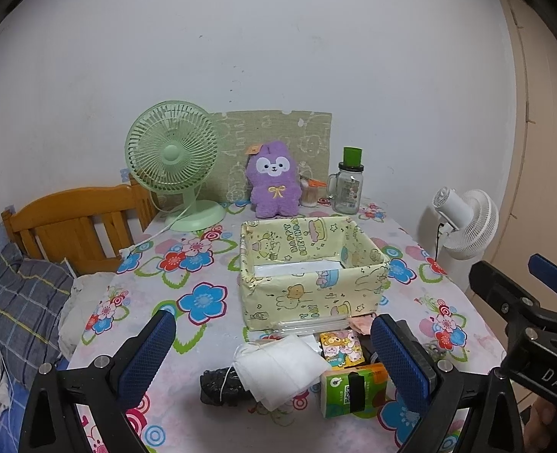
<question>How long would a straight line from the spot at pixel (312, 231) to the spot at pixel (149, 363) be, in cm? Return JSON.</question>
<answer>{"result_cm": 35.8}</answer>
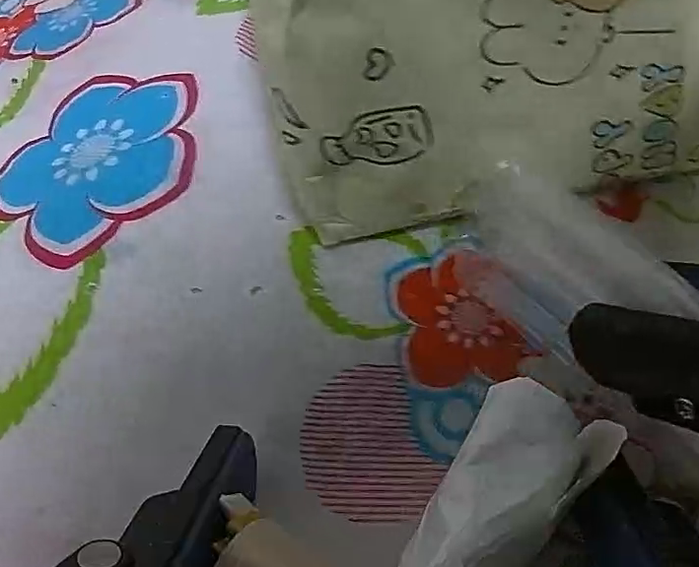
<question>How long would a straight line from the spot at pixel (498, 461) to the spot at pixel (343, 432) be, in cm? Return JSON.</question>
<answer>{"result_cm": 4.4}</answer>
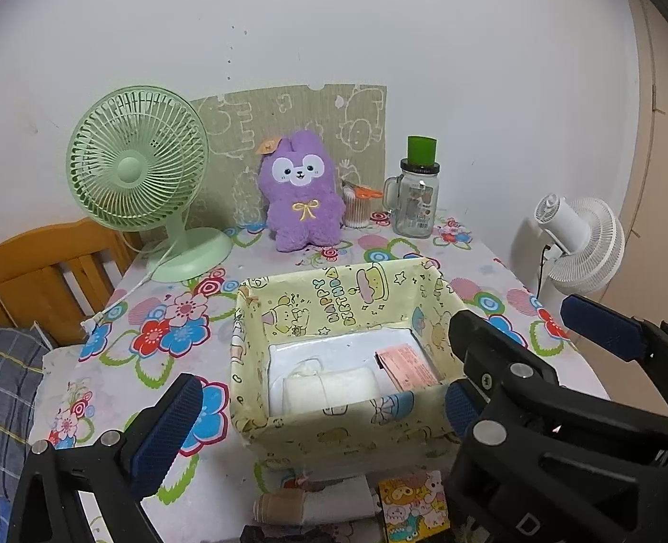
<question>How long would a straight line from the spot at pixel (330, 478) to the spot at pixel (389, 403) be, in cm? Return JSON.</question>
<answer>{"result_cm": 9.4}</answer>
